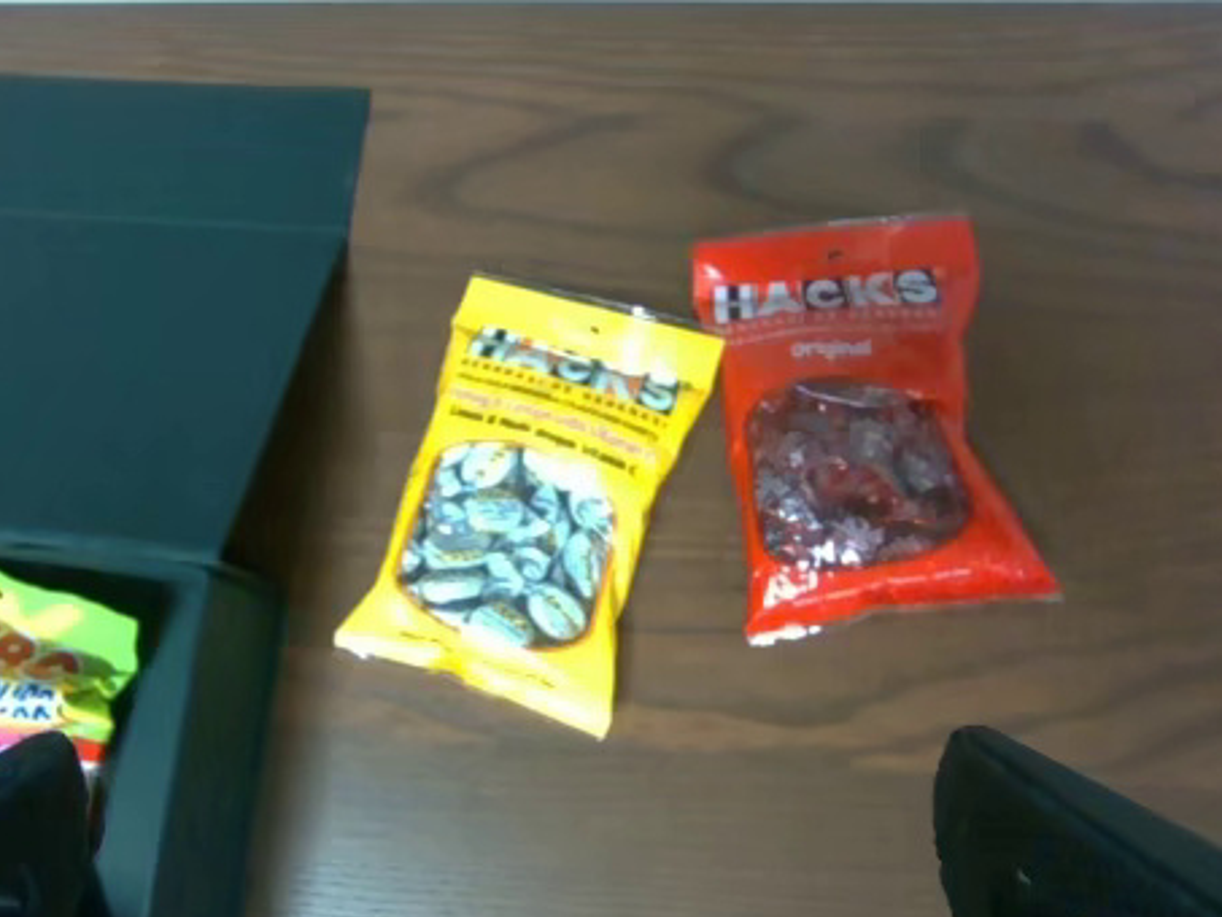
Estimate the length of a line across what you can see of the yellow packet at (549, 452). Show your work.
Actual span ~ 16.6 cm
Edges: (470, 684), (599, 306)
Apparent span = sqrt((599 - 470)**2 + (684 - 306)**2) = 399 px
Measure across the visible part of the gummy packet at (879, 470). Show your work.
Actual span ~ 15.9 cm
Edges: (841, 225), (901, 606)
Apparent span = sqrt((901 - 841)**2 + (606 - 225)**2) = 386 px
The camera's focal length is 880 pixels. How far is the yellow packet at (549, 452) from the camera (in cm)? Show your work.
Distance = focal length * actual span / apparent span = 880 * 16.6 / 399 = 36.6 cm
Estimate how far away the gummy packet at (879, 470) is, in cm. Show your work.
Distance = focal length * actual span / apparent span = 880 * 15.9 / 386 = 36.2 cm
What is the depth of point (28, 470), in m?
0.317
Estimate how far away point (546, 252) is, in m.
0.399
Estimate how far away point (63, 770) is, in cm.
9.1
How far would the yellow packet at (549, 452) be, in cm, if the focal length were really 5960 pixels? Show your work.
Distance = focal length * actual span / apparent span = 5960 * 16.6 / 399 = 248.0 cm
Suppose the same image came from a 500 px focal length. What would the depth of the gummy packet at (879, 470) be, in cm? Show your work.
Distance = focal length * actual span / apparent span = 500 * 15.9 / 386 = 20.6 cm
